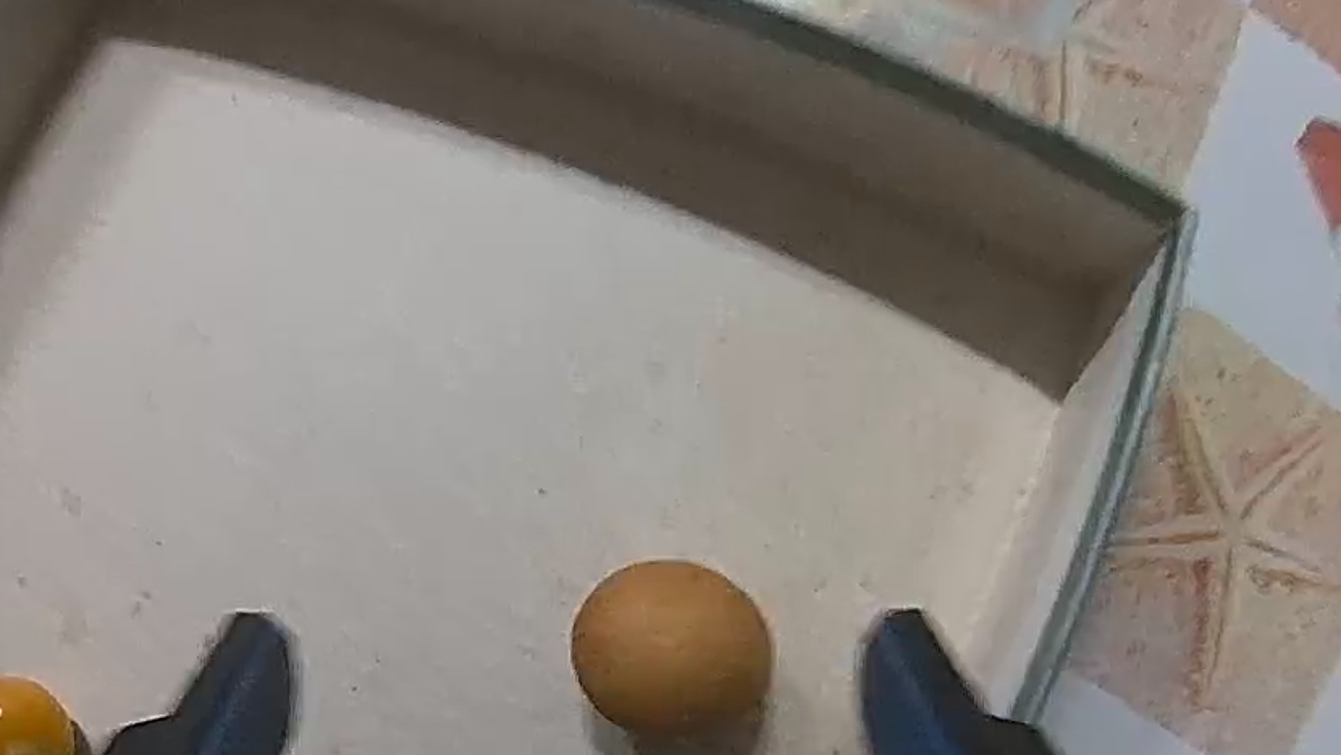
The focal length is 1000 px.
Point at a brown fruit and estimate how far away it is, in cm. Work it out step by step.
Position in the image: (674, 647)
Edge pixels: (571, 647), (771, 647)
Span in the image = 771 - 571 = 200 px
Real span ~ 2.6 cm
Depth = focal length * real span / span in the image = 1000 * 2.6 / 200 = 13.0 cm
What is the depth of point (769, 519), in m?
0.14
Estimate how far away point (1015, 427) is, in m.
0.14
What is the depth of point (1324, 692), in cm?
12.5
